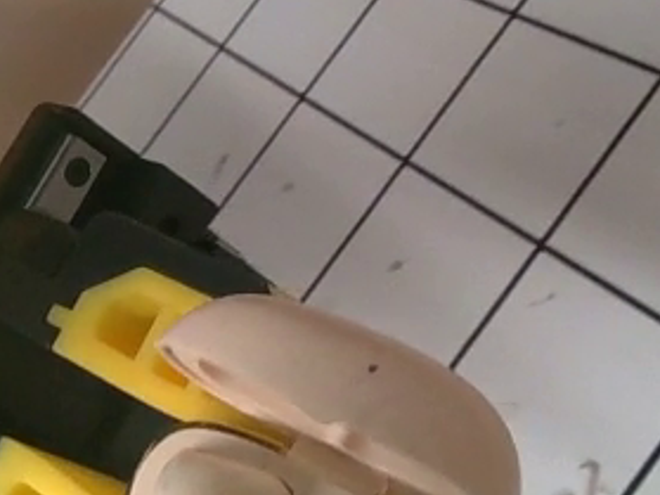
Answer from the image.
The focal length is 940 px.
<question>what is distance of the point at x=597, y=408 to the camera
(Unit: millimetres)</question>
<answer>396 millimetres</answer>
<question>How distant is the point at x=325, y=166 from the point at x=370, y=126? (Unit: millimetres)</question>
<answer>35 millimetres</answer>
<question>Depth of the point at x=403, y=145 from the viewer? (Unit: millimetres)</question>
<answer>514 millimetres</answer>
